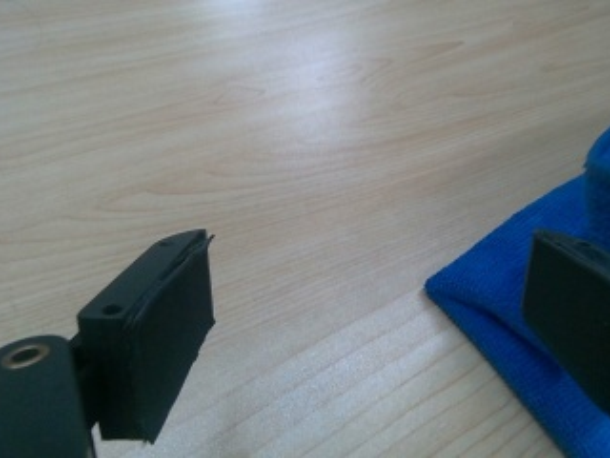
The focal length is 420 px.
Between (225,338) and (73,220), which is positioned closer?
(225,338)

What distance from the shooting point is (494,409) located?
0.151 metres

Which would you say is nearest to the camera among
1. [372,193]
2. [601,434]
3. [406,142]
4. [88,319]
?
[88,319]

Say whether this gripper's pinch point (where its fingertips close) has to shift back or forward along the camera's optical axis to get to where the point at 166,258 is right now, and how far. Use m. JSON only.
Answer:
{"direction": "back", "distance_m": 0.031}

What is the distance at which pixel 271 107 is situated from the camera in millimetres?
245

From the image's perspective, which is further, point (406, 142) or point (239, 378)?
point (406, 142)

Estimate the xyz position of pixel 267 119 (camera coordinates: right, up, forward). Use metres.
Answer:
(-0.021, 0.063, 0.239)

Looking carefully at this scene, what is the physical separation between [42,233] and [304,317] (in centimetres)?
11.7

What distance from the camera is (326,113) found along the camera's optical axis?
0.809ft

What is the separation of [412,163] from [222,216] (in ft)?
0.355

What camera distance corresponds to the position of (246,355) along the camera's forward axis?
0.156 m

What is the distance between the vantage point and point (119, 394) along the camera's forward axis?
65 millimetres

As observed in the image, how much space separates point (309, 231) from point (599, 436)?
5.27 inches

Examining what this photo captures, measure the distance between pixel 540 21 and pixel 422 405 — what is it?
0.359 m

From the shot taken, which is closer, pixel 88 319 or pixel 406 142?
pixel 88 319

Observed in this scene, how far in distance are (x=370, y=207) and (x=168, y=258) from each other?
0.139 meters

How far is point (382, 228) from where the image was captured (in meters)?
0.198

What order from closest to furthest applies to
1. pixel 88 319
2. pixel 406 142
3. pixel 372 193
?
pixel 88 319 < pixel 372 193 < pixel 406 142

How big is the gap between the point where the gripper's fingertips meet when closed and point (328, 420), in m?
0.068

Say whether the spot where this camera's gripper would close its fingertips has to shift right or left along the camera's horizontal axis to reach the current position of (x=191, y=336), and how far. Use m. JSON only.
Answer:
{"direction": "left", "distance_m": 0.038}

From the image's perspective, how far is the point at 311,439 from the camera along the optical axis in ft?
0.462

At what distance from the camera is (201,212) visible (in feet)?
0.638

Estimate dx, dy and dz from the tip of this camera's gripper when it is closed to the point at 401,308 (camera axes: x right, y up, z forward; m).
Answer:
(0.026, -0.026, 0.060)

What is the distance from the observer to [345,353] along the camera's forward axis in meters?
0.160

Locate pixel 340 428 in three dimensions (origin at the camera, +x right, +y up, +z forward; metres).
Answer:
(0.012, -0.070, 0.144)

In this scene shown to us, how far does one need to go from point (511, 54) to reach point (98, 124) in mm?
296

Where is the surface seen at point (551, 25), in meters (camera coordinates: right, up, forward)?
(0.216, 0.178, 0.350)
